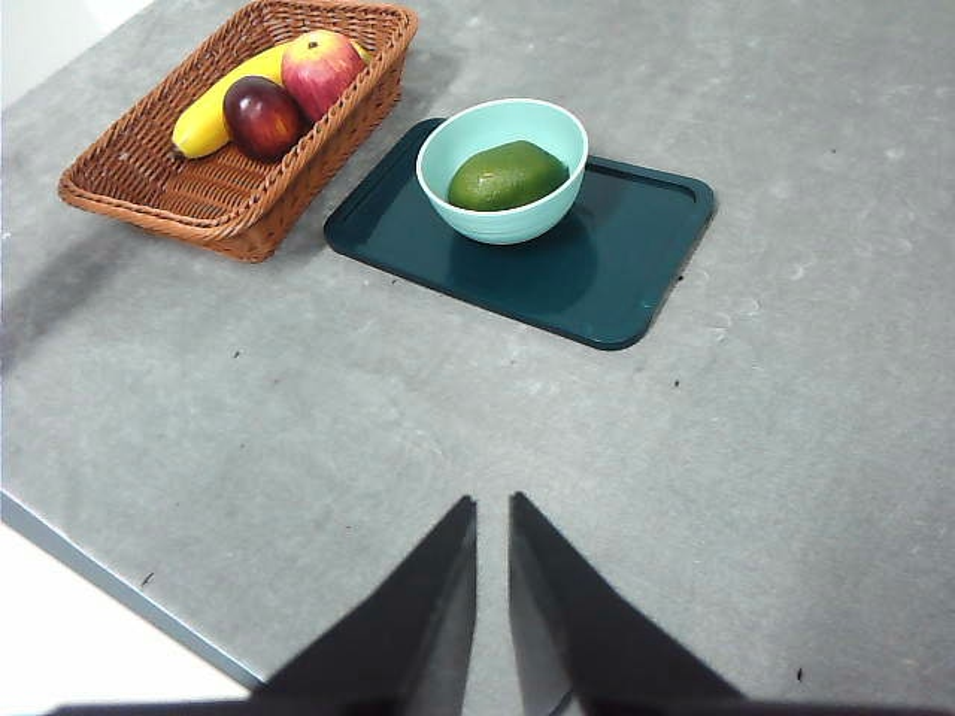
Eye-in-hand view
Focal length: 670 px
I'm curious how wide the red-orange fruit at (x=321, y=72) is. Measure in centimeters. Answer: About 6.6 cm
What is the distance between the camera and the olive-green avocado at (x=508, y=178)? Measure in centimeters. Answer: About 46.6 cm
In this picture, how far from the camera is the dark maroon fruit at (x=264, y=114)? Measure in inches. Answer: About 21.2 in
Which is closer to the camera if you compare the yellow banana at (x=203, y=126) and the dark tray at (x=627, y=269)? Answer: The dark tray
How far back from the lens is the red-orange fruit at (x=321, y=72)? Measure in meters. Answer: About 0.547 m
